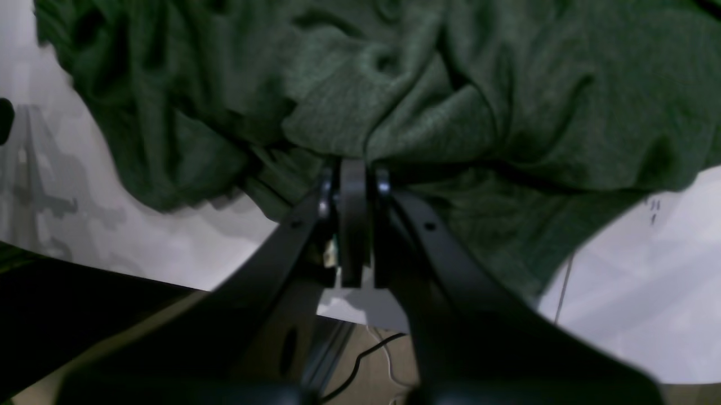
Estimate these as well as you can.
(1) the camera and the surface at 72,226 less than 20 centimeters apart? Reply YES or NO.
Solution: NO.
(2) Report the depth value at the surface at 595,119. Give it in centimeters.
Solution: 15.7 centimeters.
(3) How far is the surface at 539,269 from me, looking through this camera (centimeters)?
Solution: 19.0 centimeters.
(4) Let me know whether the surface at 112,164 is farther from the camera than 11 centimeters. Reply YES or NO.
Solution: YES.
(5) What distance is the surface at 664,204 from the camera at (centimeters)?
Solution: 18.5 centimeters.
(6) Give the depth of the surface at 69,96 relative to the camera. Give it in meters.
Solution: 0.272 meters.
